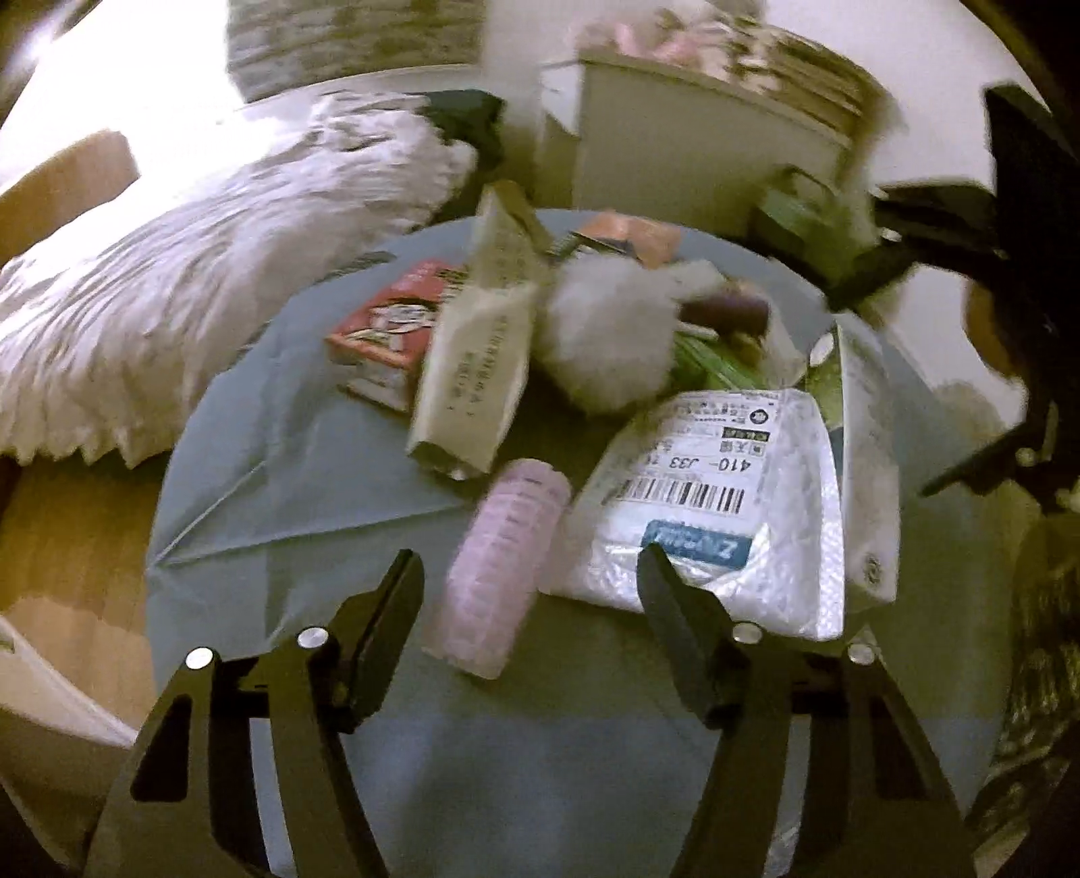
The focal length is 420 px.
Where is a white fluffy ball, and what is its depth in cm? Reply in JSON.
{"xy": [607, 337], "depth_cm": 14.8}
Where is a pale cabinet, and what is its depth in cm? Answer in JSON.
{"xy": [675, 157], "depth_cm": 60.9}
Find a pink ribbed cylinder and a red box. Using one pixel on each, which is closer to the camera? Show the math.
Pink ribbed cylinder: pixel (503, 567), depth ≈ 11.8 cm
Red box: pixel (389, 330), depth ≈ 17.2 cm
Depths: 11.8 < 17.2
Closer: pink ribbed cylinder
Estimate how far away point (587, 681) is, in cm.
11.8
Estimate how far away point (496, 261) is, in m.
0.156
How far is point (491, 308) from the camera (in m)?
0.151
